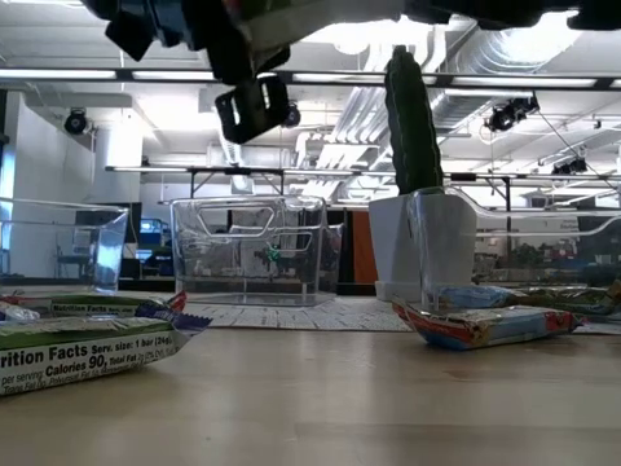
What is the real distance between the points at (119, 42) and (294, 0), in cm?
14.8
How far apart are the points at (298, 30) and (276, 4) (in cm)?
10.0
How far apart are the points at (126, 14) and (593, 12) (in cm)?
31.3
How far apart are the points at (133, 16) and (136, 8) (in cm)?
1.2
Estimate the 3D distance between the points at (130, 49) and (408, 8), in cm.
22.2
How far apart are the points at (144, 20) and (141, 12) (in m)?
0.006
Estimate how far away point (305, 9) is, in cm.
32.7
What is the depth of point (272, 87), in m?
0.32
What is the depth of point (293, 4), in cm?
31.1
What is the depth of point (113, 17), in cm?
34.3
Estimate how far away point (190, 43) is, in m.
0.28
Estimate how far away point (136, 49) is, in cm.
36.0
